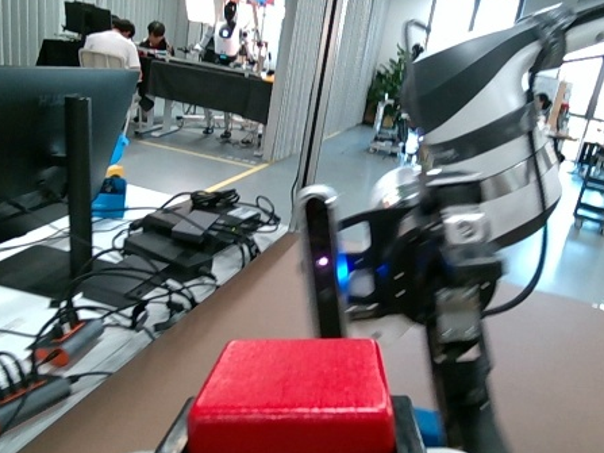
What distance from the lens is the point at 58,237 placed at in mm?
1194

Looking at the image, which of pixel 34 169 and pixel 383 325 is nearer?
pixel 383 325

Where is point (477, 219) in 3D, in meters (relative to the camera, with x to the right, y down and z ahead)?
(0.125, -0.005, 0.365)

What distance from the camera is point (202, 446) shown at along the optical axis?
0.414 ft

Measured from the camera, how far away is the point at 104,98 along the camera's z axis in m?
1.090

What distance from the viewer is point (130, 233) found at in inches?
48.77

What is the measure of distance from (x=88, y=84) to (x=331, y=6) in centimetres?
61.1

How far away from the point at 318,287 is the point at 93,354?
0.587 m

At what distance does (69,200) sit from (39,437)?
0.477m

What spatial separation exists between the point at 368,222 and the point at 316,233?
0.293 feet

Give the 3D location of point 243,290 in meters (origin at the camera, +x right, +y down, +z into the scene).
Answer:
(-0.117, 0.130, 1.083)

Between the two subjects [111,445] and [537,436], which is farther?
[537,436]

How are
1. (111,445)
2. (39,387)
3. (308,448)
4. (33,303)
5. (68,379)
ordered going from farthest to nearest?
(33,303), (68,379), (39,387), (111,445), (308,448)

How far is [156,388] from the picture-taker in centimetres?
74.3

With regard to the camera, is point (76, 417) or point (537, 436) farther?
point (537, 436)

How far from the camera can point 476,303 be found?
37.0 cm

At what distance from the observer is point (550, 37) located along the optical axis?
395 millimetres

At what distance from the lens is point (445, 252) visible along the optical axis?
360mm

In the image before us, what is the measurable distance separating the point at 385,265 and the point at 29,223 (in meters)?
0.848

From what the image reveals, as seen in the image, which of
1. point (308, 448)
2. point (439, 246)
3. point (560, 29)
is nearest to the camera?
point (308, 448)

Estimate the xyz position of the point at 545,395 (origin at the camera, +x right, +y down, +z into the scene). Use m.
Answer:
(0.417, 0.290, 0.871)

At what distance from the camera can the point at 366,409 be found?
12.6 centimetres

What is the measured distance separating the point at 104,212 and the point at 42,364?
688 mm
